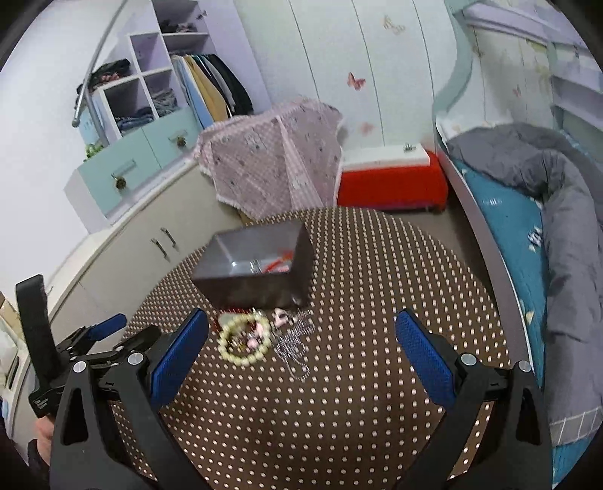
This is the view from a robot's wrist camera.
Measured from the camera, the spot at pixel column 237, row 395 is 8.0 in away.
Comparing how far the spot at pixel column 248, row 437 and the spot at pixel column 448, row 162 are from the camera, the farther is the spot at pixel column 448, row 162.
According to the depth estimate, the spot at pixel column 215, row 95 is 42.3 in from the camera.
